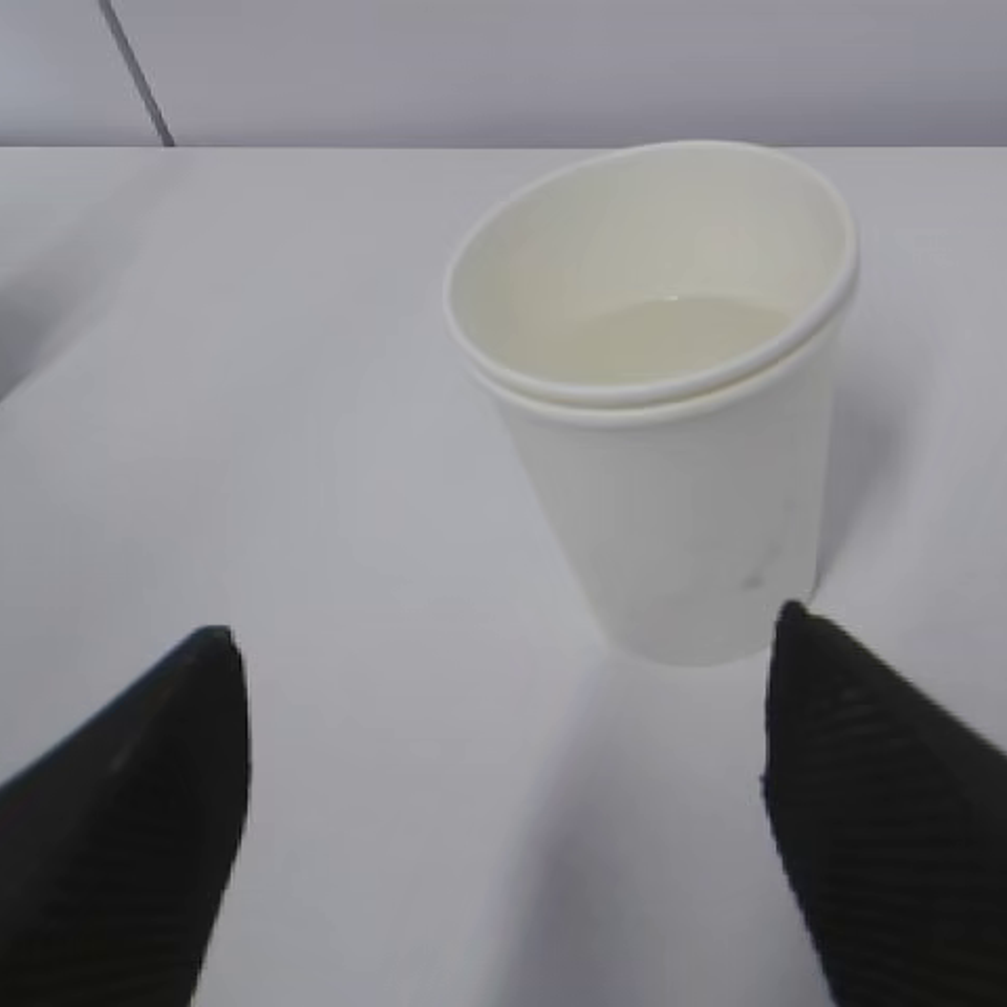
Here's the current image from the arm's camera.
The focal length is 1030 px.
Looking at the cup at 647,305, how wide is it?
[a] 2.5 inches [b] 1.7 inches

[a]

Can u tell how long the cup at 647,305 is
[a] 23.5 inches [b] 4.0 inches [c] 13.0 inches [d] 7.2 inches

[b]

